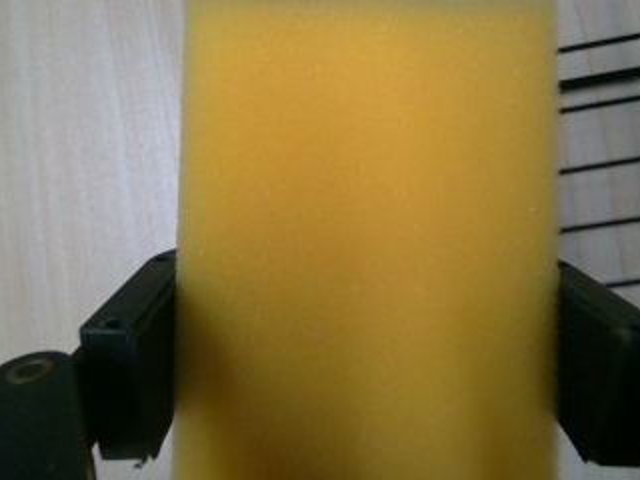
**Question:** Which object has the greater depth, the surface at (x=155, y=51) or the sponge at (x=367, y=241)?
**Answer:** surface at (x=155, y=51)

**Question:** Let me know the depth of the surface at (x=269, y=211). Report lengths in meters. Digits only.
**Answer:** 0.071

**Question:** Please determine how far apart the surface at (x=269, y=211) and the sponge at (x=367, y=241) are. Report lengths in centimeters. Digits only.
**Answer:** 1.7

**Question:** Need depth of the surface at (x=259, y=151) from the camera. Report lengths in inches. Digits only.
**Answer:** 2.8

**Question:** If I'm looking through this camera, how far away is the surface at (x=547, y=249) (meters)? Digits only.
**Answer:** 0.077

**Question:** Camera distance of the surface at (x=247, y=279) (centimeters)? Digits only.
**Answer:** 7.2

